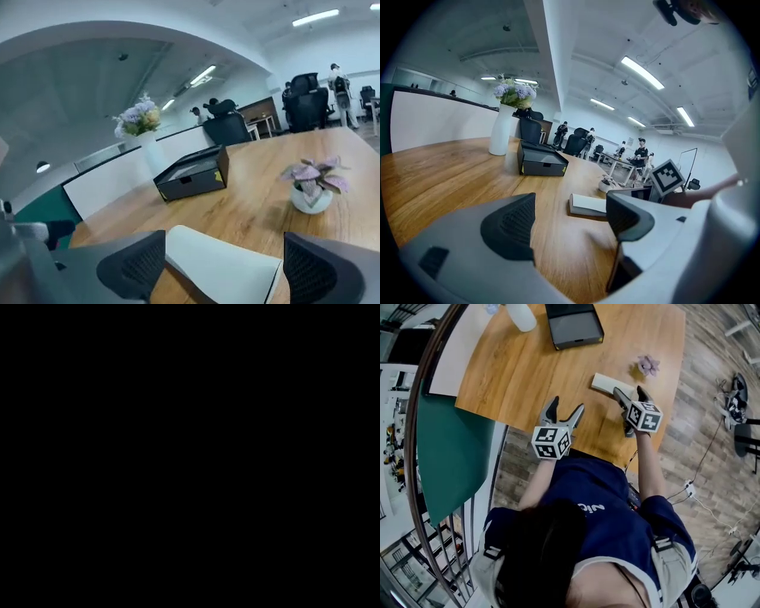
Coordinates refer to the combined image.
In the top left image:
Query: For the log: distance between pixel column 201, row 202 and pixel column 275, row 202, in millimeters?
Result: Around 176 mm.
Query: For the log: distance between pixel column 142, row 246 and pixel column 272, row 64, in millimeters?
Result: Around 5299 mm.
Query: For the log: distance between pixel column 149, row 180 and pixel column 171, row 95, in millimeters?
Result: Around 5629 mm.
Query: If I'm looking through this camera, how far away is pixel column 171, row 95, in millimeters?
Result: 5714 mm, roughly.
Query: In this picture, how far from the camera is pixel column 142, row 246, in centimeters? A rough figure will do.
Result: It's roughly 6 cm from the lens.
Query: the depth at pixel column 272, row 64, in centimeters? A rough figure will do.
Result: About 344 cm.
